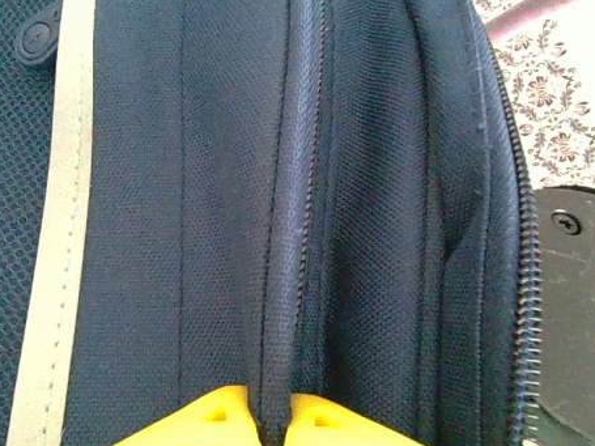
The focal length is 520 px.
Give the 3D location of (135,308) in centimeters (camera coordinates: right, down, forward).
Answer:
(-3.9, 2.0, 12.1)

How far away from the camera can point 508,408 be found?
89 mm

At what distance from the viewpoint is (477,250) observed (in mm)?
99

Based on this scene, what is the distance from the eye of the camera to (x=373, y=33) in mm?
123

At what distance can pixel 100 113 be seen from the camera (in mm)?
137

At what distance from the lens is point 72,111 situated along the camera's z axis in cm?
13.9

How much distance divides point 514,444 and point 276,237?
0.175 ft

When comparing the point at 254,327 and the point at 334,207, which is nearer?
the point at 254,327

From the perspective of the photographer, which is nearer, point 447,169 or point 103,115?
point 447,169

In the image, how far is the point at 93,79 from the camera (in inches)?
5.51

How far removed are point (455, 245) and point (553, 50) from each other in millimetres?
465

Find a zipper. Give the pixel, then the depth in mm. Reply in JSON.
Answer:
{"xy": [526, 308], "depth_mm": 92}

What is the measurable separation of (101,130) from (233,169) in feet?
0.17

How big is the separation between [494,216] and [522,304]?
0.02m

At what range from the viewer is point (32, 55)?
0.493ft

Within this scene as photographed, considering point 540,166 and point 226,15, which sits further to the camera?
point 540,166

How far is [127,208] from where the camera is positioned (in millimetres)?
128

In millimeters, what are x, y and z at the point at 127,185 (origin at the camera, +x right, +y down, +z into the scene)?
(-43, -10, 129)
